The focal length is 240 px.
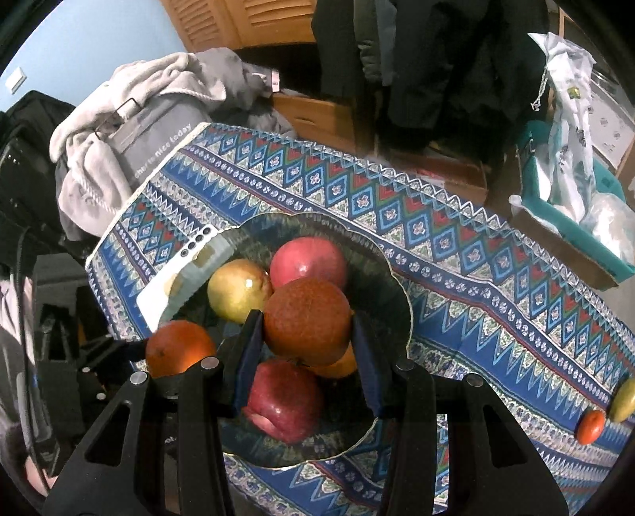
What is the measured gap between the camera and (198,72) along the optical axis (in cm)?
40.5

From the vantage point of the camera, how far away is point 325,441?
180mm

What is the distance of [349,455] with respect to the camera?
6.38 inches

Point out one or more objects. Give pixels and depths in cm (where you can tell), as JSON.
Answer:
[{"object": "tiny orange fruit", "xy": [590, 427]}, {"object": "small yellow-green fruit", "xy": [623, 401]}, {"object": "dull reddish orange", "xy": [307, 322], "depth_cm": 10.4}]

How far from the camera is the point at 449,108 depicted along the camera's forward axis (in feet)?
1.273

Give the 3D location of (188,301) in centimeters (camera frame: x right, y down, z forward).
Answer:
(-14.5, 5.5, 27.2)

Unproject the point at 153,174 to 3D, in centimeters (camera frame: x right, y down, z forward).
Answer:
(-30.4, -16.2, 39.6)

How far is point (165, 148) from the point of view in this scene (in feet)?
1.360

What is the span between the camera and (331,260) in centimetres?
20.2

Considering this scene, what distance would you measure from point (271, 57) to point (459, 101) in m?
0.692

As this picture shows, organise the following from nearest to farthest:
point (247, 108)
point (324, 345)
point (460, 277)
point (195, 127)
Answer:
point (324, 345)
point (460, 277)
point (195, 127)
point (247, 108)

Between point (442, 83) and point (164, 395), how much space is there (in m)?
0.512

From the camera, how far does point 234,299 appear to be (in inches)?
8.15

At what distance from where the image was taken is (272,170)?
330mm

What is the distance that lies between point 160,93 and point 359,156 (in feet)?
2.054

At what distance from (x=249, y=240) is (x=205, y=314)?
0.106 m

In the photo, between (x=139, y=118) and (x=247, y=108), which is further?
(x=247, y=108)

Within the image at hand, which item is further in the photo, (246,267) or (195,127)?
(195,127)
